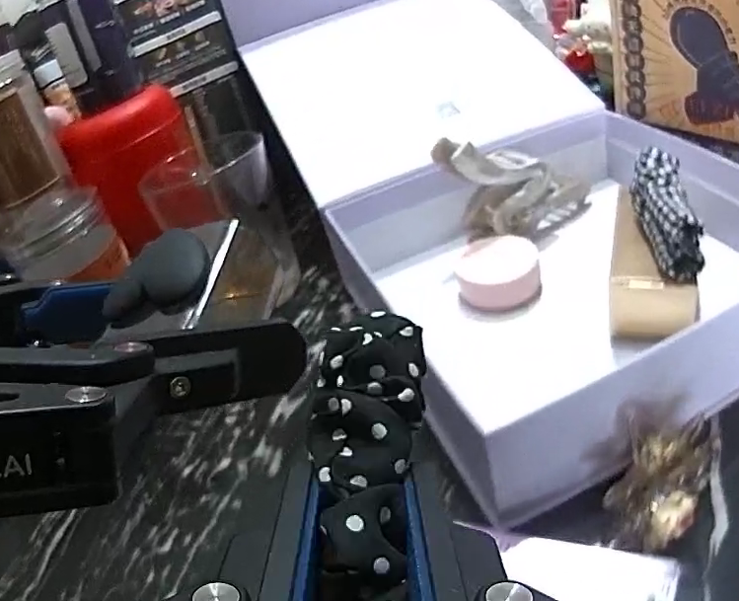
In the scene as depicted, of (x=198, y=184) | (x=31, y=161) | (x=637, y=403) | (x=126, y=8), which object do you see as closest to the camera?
(x=637, y=403)

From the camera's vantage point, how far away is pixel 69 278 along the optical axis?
0.378 m

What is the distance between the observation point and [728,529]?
0.196 metres

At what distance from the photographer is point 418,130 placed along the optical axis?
16.05 inches

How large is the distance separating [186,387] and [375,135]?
318 mm

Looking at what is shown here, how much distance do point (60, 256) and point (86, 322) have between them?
230 millimetres

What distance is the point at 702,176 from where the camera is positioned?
0.332 m

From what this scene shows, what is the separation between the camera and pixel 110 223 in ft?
1.334

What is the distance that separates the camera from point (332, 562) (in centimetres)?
9.7

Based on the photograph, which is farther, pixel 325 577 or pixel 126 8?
pixel 126 8

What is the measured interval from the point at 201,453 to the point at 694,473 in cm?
24.3

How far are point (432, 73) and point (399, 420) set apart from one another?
0.378 m

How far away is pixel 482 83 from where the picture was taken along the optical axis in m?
0.428

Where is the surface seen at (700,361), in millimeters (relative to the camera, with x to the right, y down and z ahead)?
(135, 24, 221)

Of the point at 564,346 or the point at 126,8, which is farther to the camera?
the point at 126,8

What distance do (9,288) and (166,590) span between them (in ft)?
0.515

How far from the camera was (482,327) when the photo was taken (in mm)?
334

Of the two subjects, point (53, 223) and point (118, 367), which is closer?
point (118, 367)

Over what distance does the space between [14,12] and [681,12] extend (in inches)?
21.86

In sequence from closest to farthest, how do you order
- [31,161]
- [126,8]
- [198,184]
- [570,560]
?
1. [570,560]
2. [198,184]
3. [31,161]
4. [126,8]

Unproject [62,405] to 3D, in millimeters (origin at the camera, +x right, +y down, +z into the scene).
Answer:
(-48, 16, 86)

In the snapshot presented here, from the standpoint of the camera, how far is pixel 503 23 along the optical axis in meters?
0.469

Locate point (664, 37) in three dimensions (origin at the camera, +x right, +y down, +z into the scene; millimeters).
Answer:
(194, -174, 341)
